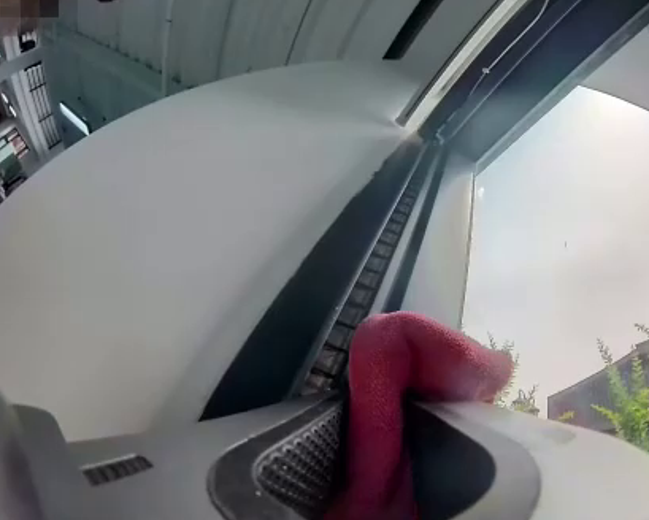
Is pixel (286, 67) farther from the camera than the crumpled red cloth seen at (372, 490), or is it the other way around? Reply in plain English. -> Given pixel (286, 67) and the crumpled red cloth seen at (372, 490), the farther one from the lens is pixel (286, 67).
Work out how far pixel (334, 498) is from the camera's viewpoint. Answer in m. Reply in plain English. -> Relative to the camera, pixel (334, 498) sits at a depth of 0.077m.
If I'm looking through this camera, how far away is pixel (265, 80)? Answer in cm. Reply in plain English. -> The camera is separated from pixel (265, 80) by 31.5cm.
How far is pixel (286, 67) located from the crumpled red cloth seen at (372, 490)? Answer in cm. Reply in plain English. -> A straight line from pixel (286, 67) to the crumpled red cloth seen at (372, 490) would be 52.6cm long.
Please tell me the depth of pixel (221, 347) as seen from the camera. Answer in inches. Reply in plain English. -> The distance from the camera to pixel (221, 347) is 5.6in.
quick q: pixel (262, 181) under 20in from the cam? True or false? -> True
